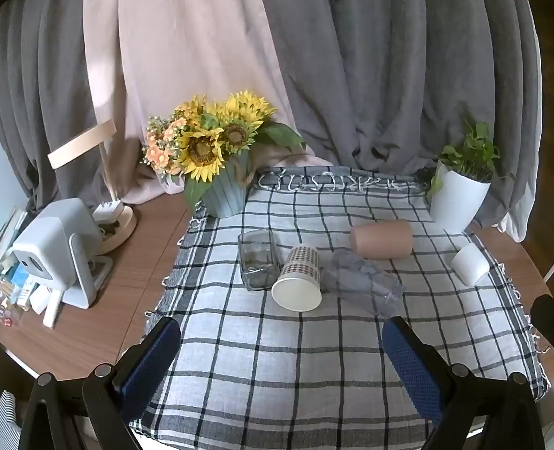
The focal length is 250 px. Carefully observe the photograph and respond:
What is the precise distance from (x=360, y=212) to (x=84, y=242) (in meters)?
0.597

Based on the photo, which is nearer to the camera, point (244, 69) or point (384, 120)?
point (244, 69)

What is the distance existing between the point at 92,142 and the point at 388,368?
65.1 centimetres

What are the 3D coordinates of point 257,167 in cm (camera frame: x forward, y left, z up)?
(64.6, 5.2, 15.5)

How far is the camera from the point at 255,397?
0.259 m

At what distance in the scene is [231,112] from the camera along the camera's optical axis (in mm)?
442

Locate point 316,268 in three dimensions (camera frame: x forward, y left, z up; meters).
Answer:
(0.364, -0.059, -0.065)

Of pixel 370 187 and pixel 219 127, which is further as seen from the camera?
pixel 370 187

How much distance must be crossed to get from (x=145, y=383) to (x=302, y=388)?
0.874 feet

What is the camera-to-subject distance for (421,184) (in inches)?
23.79

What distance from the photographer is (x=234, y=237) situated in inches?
20.18

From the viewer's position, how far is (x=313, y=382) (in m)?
0.272

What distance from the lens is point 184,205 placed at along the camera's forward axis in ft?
2.112

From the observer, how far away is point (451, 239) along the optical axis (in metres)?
0.469

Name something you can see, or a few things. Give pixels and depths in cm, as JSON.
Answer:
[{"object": "cloth", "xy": [284, 357], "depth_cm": 30.4}]

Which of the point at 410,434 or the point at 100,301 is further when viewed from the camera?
the point at 100,301

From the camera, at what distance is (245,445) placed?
0.206 metres

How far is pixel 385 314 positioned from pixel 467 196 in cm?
32.6
